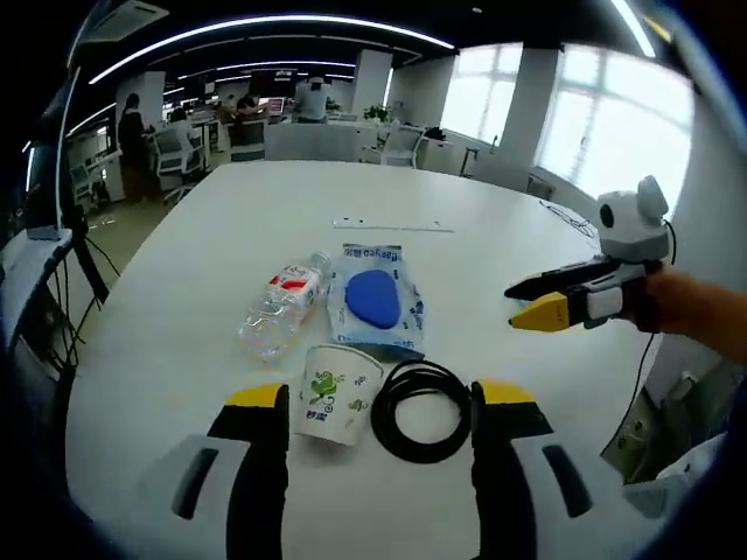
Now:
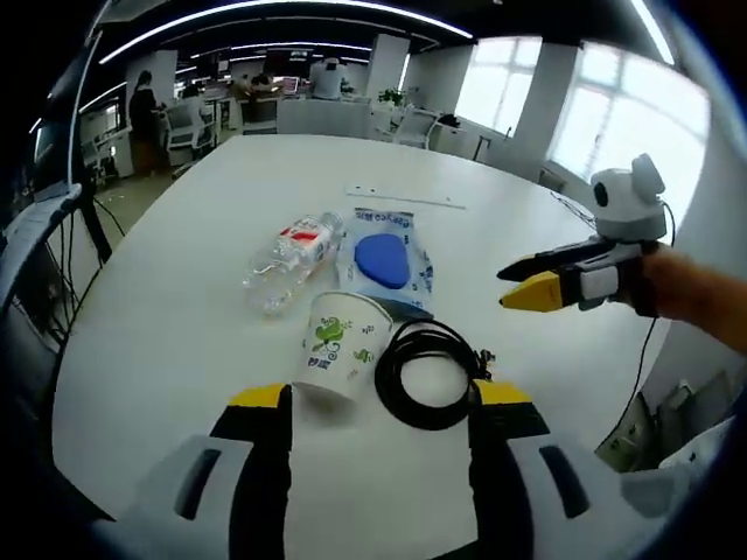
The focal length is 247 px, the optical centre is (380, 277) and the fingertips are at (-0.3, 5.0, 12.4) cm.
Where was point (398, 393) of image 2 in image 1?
[394, 432]
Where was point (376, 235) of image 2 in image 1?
[365, 272]
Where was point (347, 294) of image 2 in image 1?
[338, 347]
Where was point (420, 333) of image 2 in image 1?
[413, 372]
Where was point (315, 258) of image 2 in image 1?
[306, 304]
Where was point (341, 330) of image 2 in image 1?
[334, 384]
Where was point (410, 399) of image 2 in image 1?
[405, 438]
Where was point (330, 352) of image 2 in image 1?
[326, 405]
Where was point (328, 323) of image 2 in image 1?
[322, 378]
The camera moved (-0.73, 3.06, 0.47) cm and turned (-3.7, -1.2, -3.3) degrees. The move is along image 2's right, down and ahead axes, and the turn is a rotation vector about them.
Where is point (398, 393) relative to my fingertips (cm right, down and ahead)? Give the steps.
Match in image 1: (394, 432)
Lens distortion: too large to triangulate
Depth ~ 20.3 cm
Right of the camera ~ 1.6 cm
Down from the camera ~ 10.4 cm
Offset = (right, down, depth) - fingertips = (1.6, 10.4, 20.3) - (-0.3, 5.0, 12.4) = (1.9, 5.4, 7.9) cm
Between the fingers? no
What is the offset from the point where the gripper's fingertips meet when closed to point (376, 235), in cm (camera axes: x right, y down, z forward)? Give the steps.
Match in image 1: (365, 272)
Lens distortion: too large to triangulate
Depth ~ 36.7 cm
Right of the camera ~ -0.6 cm
Down from the camera ~ -6.4 cm
Offset = (right, down, depth) - fingertips = (-0.6, -6.4, 36.7) - (-0.3, 5.0, 12.4) = (-0.3, -11.4, 24.3) cm
Between the fingers? no
